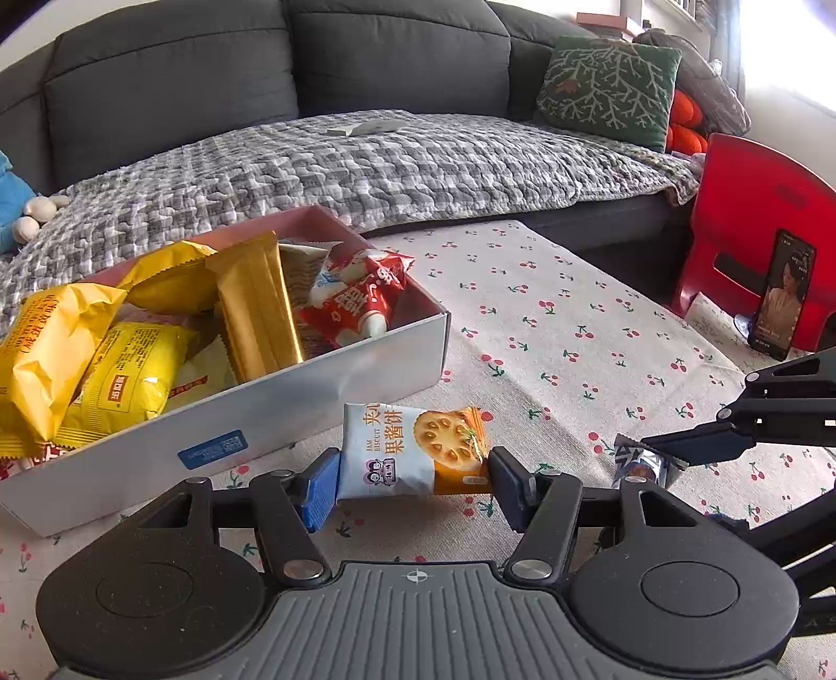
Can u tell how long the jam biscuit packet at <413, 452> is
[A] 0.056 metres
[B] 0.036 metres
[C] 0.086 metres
[A] 0.056 metres

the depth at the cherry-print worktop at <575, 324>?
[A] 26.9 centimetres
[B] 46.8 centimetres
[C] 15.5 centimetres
[A] 26.9 centimetres

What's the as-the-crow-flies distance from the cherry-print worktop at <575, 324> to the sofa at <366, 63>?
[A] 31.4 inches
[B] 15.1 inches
[A] 31.4 inches

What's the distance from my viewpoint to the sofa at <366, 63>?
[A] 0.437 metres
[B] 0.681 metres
[B] 0.681 metres

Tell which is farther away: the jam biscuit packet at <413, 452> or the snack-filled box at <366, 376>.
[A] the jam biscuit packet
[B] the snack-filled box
[B] the snack-filled box

